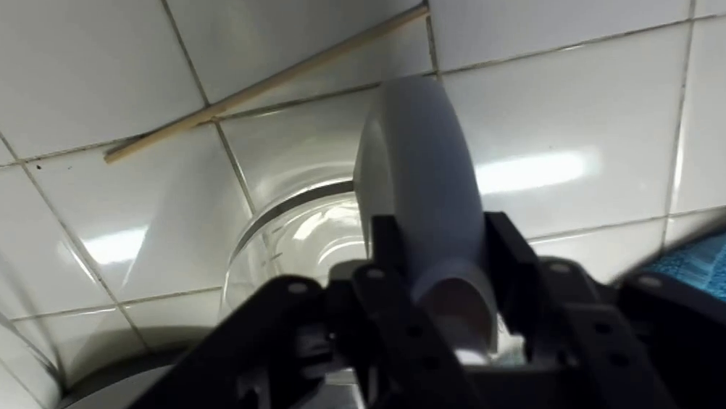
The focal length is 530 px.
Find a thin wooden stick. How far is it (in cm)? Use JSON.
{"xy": [377, 31], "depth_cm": 23.5}
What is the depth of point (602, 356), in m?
0.09
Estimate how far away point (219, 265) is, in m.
0.32
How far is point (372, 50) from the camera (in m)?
0.24
